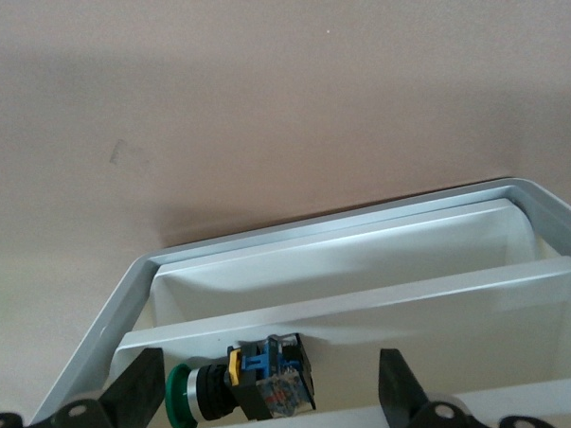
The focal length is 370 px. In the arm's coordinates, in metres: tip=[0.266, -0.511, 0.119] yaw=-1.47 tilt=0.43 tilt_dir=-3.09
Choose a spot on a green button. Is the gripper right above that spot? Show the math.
Green button: at (240, 383)
Where the gripper would land: (272, 370)
Error right in the picture ≈ -0.019 m
Error up in the picture ≈ -0.027 m
Picture right, in the arm's axes = (cos(yaw), sin(yaw)) = (cos(-1.47), sin(-1.47)) = (0.101, -0.995)
Picture up, in the arm's axes = (-sin(yaw), cos(yaw)) = (0.995, 0.101)
Move = error right · picture right + error up · picture up = -0.019 · (0.101, -0.995) + (-0.027) · (0.995, 0.101) = (-0.029, 0.016) m
Target = tip + move = (0.266, -0.511) + (-0.029, 0.016) = (0.237, -0.495) m
Distance to move = √((-0.029)² + 0.016²) = 0.033 m
Lined up (within 0.02 m)? 0.033 ≥ 0.02, so no
